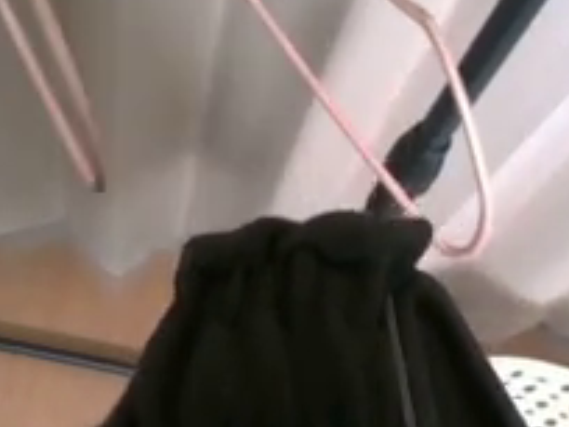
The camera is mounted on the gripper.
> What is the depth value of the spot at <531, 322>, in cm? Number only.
141.1
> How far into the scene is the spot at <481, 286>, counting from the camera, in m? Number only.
1.320
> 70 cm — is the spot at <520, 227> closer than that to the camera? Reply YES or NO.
NO
